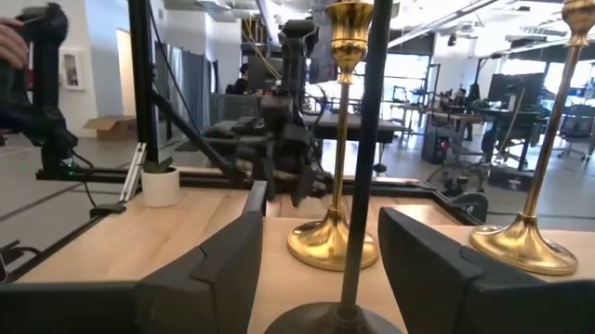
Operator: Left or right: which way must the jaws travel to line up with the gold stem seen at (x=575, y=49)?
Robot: Right, that's it.
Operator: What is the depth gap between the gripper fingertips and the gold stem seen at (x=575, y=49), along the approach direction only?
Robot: Approx. 11.6 centimeters.
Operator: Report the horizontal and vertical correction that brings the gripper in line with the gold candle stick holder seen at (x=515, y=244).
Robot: That's 15.3 centimeters to the right and 7.5 centimeters down.
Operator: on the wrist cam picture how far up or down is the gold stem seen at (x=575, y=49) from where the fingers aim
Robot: 6.0 centimeters up in the wrist view.
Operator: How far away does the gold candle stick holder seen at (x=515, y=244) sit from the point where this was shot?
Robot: Its depth is about 22.2 centimeters.
